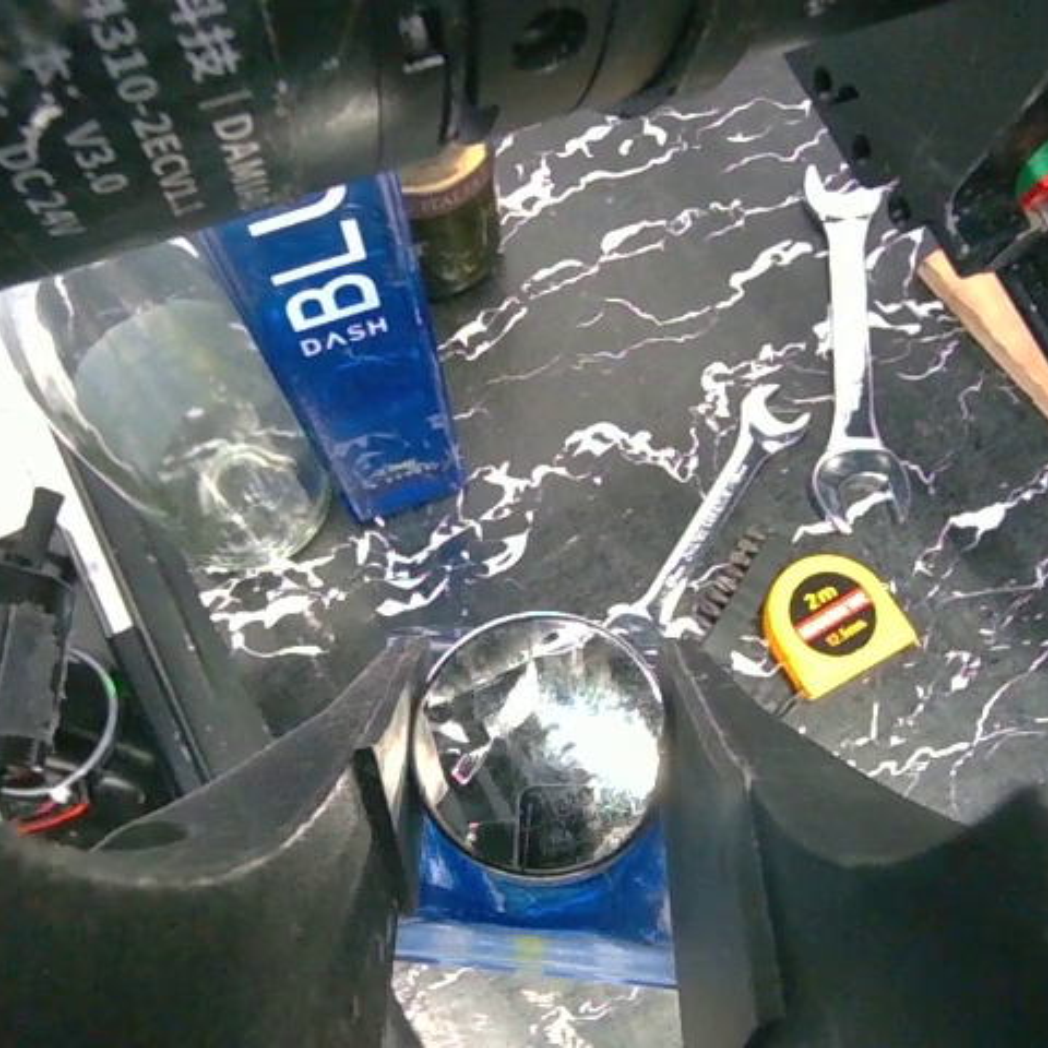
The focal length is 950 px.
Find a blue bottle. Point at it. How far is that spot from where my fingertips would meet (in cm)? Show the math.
Where the fingertips would meet: pixel (510, 646), depth ≈ 14.9 cm
Blue bottle: pixel (311, 260), depth ≈ 28.4 cm
Forward = object depth - fingertip depth = 28.4 - 14.9 = 13.5 cm
Right of the fingertips ≈ -6.7 cm
Down from the fingertips ≈ -10.0 cm
Total distance = √(forward² + right² + down²) = √(13.5² + (-6.7)² + (-10.0)²) = 18.1 cm
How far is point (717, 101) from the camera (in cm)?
55.8
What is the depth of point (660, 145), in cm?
54.7
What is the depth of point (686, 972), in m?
0.113
